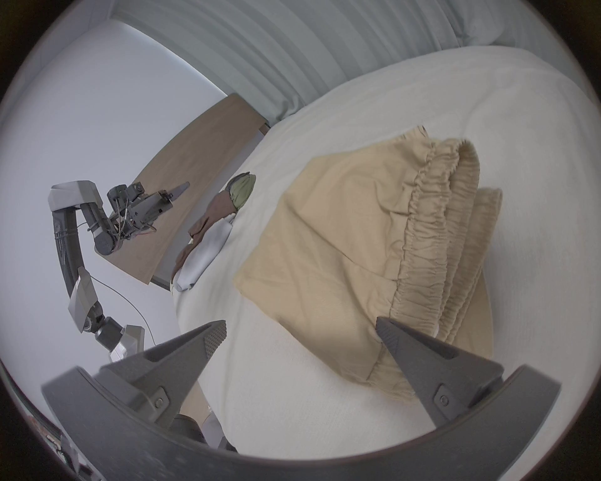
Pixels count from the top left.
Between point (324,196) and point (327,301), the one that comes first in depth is point (327,301).
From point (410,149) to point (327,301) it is 184 millimeters.
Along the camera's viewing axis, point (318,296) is 138 millimeters out.
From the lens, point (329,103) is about 604 millimeters away.
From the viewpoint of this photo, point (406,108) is 226 millimeters away.
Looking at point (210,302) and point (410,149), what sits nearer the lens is point (410,149).
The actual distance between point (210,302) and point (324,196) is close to 302 millimeters.
